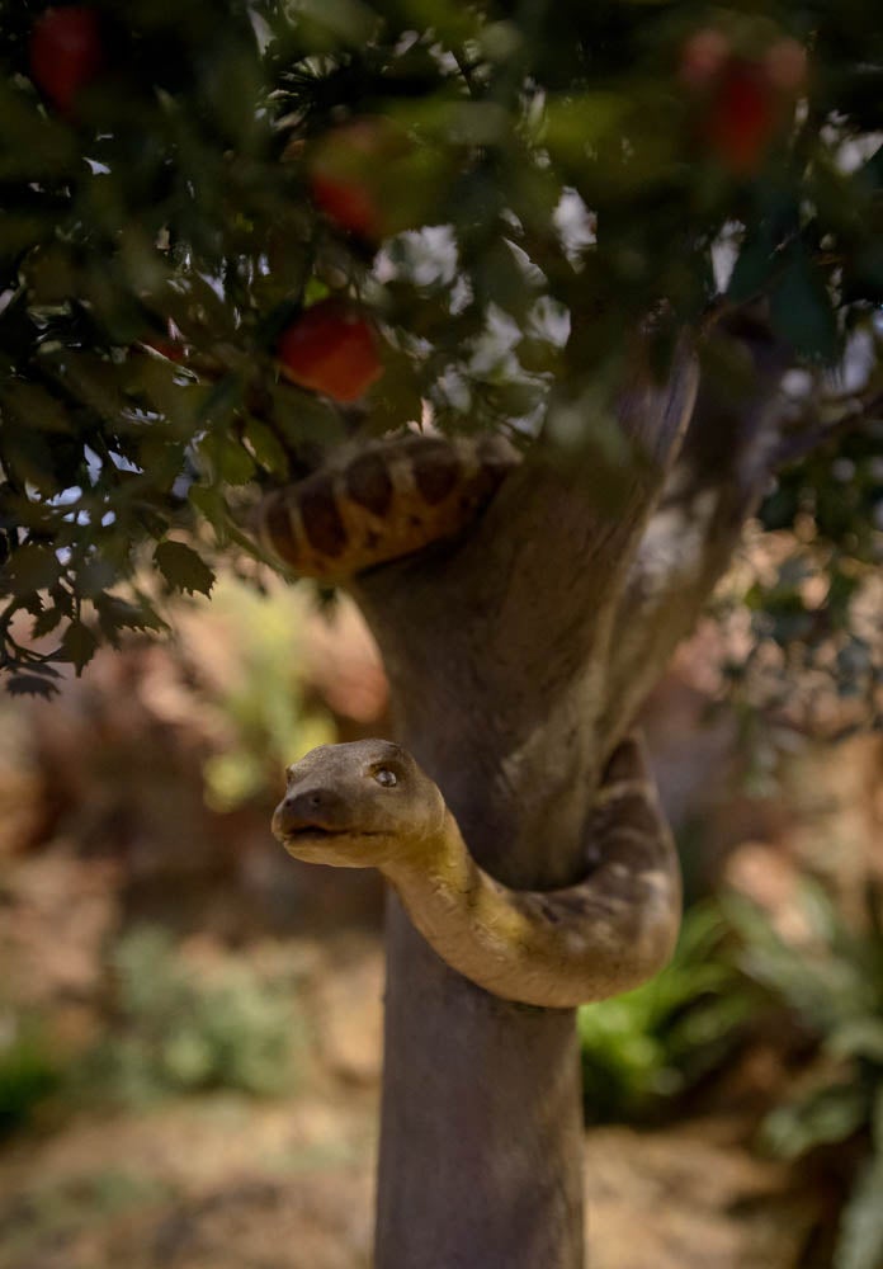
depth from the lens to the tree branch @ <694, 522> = 1.2 m
